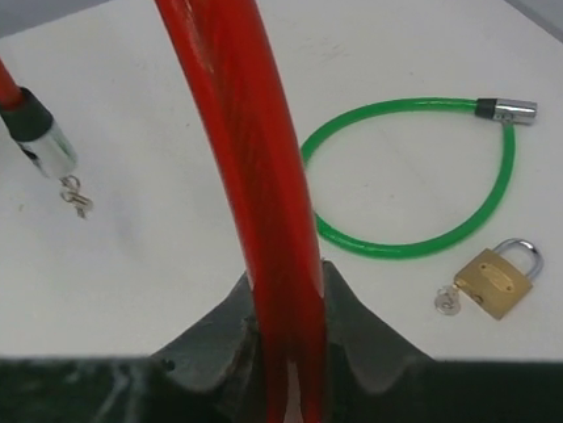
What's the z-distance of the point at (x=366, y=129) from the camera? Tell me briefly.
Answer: From the lens, the point at (x=366, y=129) is about 531mm away.
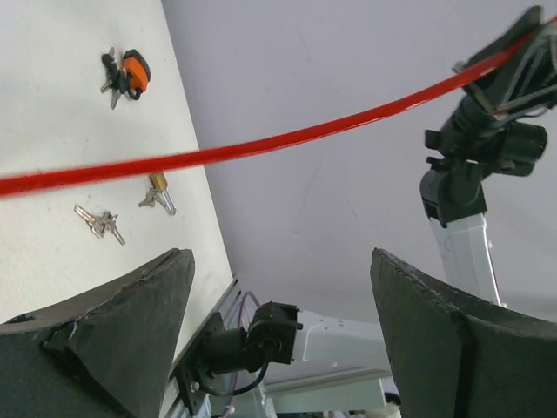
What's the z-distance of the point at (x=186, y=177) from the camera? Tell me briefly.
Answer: From the lens, the point at (x=186, y=177) is about 632mm away.
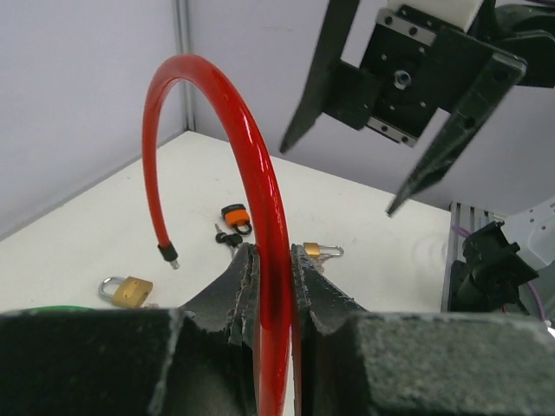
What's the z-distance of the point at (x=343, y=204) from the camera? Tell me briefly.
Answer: From the lens, the point at (x=343, y=204) is about 735mm away.
